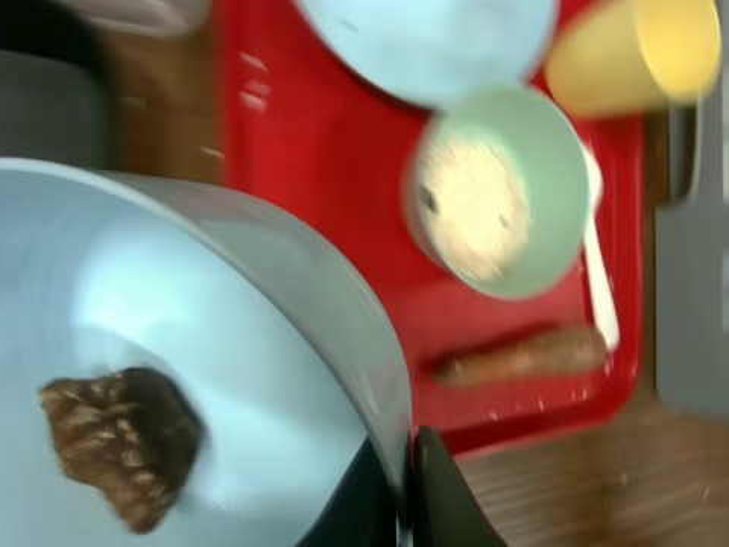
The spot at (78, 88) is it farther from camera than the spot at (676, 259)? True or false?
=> false
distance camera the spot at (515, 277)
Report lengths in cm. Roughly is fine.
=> approximately 29 centimetres
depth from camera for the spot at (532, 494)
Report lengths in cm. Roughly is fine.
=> approximately 35 centimetres
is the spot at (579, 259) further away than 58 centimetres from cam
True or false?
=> false
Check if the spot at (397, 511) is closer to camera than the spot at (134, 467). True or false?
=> true
